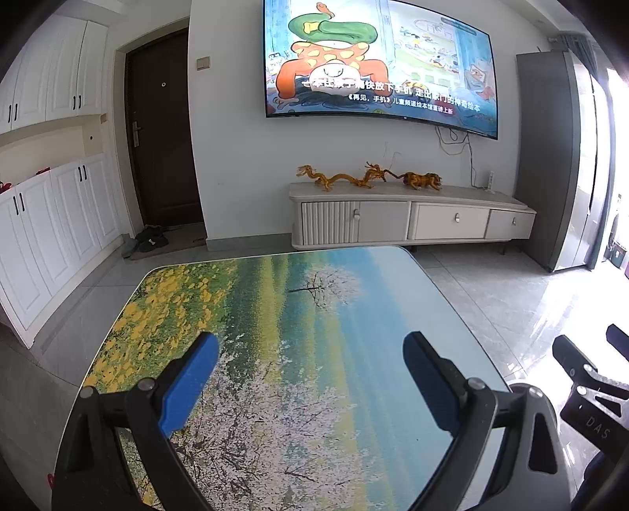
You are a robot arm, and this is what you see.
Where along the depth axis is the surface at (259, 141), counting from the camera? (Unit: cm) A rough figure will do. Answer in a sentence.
The distance between the lens and the surface at (259, 141) is 122 cm.
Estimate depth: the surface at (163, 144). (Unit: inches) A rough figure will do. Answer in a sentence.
The surface at (163, 144) is at a depth of 66 in.
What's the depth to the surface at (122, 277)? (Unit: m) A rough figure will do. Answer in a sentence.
From the lens, the surface at (122, 277) is about 1.35 m away.
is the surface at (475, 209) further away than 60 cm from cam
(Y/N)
Y
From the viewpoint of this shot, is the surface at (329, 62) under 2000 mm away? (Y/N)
Y
